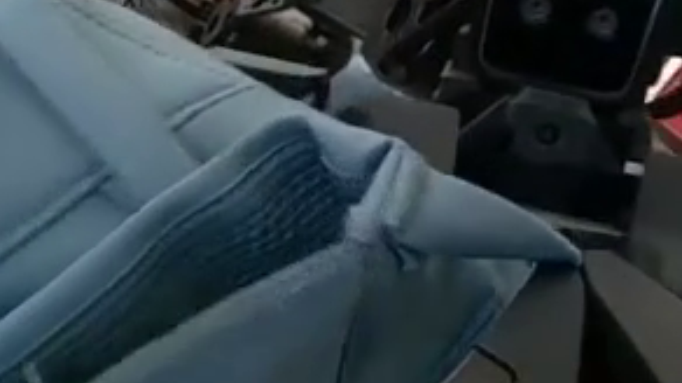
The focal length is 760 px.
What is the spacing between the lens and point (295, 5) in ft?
1.69

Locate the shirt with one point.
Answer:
(101, 241)

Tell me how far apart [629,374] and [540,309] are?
13 mm

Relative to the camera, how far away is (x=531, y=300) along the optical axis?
0.281 feet

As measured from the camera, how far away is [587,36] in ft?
0.65

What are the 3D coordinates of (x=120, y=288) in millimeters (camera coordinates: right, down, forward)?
(-28, 13, 109)

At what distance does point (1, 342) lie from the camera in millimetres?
107

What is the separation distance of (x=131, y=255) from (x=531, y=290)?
5.4 cm

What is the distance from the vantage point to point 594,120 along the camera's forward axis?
0.20 metres

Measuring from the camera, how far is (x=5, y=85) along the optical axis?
0.13 meters

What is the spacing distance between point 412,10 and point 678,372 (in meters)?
0.29

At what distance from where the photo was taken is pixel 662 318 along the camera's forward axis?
0.252 feet

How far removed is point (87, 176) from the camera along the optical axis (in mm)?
121

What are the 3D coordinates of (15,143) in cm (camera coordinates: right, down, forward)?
(-4.7, -0.7, 12.5)
